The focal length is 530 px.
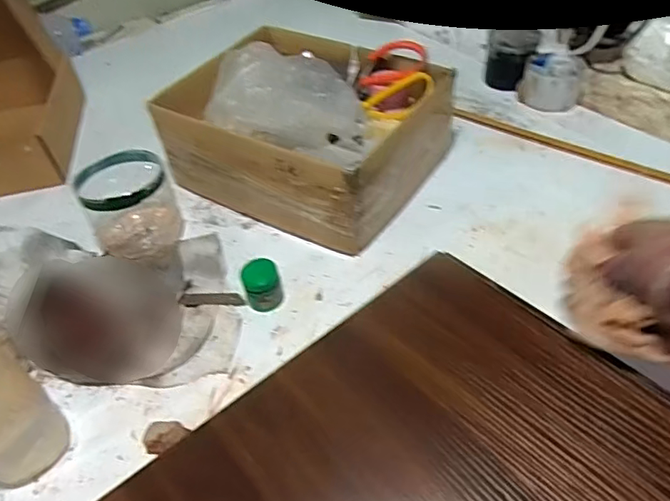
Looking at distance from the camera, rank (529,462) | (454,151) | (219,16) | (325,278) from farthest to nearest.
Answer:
(219,16)
(454,151)
(325,278)
(529,462)

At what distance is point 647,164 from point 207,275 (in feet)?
1.915

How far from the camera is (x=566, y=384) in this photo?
0.407 meters

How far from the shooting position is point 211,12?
3.923 ft

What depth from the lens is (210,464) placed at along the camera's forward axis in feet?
1.303

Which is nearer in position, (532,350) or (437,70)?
(532,350)

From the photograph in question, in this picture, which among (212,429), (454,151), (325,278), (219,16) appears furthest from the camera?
(219,16)

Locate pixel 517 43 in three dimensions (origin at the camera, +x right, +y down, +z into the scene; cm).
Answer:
(29.1, -33.0, 84.5)

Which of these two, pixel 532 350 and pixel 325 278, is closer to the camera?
pixel 532 350

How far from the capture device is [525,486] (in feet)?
1.185

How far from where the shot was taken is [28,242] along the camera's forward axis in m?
0.654

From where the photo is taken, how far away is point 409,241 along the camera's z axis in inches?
25.01

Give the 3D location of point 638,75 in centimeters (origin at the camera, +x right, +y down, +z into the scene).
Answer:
(48.9, -28.1, 85.1)

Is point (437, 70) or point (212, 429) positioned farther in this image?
point (437, 70)

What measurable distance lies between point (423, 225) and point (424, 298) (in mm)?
186

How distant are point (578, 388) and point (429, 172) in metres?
0.371

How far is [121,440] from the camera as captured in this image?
49.0 cm

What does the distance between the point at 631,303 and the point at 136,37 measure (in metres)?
1.124

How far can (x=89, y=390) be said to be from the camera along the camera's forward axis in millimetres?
534

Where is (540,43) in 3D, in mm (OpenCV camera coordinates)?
(331, -335, 855)

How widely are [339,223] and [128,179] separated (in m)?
0.290

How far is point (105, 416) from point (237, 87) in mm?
364

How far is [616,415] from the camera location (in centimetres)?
39.0
